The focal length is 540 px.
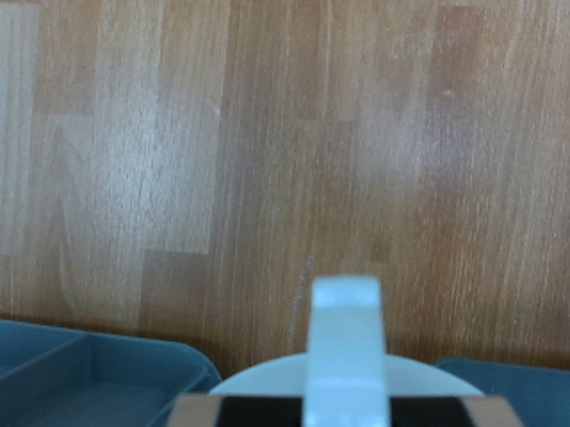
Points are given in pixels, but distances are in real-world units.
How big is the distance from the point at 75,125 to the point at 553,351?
21.0cm

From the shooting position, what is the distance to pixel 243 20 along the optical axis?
218 millimetres

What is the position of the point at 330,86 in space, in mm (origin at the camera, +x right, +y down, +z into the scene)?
(14, -50, 215)

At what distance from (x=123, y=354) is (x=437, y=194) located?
137mm

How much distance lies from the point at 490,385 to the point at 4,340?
7.38 inches

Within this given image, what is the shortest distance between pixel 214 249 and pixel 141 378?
0.186ft

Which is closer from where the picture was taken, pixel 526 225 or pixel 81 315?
pixel 526 225

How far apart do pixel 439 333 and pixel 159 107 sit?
0.144 m

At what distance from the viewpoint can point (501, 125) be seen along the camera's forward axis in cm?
20.8

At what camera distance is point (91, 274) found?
22.9cm

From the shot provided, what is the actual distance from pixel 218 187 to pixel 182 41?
6.1 cm

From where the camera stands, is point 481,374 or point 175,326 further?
point 175,326

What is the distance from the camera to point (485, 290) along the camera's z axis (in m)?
0.210

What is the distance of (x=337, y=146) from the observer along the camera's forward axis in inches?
8.47

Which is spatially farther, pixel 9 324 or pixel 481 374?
pixel 9 324

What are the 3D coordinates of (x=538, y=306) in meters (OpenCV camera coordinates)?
(0.093, 0.036, 0.208)

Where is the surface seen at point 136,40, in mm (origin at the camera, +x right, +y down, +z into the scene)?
(-65, -71, 224)

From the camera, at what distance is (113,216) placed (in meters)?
0.227

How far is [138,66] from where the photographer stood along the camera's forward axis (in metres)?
0.224

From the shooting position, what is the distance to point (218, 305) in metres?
0.223

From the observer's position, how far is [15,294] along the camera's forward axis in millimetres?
234
